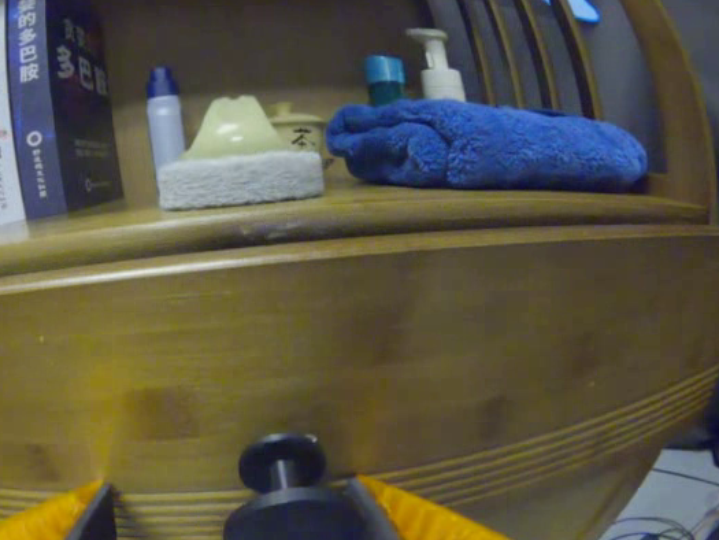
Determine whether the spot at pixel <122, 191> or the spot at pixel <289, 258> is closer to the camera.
The spot at pixel <289, 258>.
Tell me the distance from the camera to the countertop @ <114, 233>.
0.127m.
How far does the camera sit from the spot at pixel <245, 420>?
0.129m.
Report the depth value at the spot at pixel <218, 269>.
0.117m.
